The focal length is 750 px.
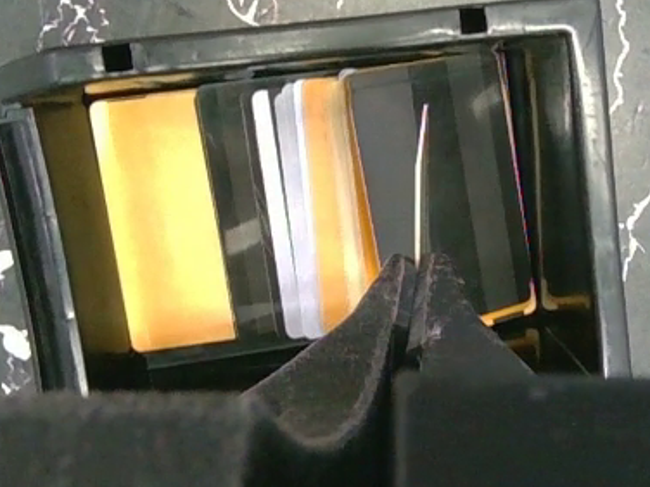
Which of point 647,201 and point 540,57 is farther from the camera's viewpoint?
point 647,201

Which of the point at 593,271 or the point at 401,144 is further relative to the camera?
the point at 401,144

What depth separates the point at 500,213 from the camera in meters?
0.261

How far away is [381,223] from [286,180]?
0.036 m

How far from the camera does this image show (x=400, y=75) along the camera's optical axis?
0.821 feet

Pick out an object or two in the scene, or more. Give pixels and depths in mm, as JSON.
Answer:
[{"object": "black tray", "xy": [581, 192], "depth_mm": 204}, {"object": "credit cards", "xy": [163, 218], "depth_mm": 264}, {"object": "edge-on card", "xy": [422, 175], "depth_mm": 260}]

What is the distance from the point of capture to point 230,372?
0.273 meters

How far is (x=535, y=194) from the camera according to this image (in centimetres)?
25.6

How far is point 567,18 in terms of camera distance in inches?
7.54

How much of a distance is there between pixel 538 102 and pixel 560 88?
0.094 feet

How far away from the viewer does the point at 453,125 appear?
0.838 ft

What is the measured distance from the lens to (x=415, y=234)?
0.264 meters

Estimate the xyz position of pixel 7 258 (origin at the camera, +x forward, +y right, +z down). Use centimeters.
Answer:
(28.3, -10.8, 0.4)

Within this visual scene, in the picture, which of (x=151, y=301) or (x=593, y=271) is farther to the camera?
(x=151, y=301)

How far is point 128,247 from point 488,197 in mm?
123

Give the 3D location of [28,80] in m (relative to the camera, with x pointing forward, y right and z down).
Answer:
(0.206, -0.075, -0.043)

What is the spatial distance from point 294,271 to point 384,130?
0.190ft

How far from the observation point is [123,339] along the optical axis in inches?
10.47
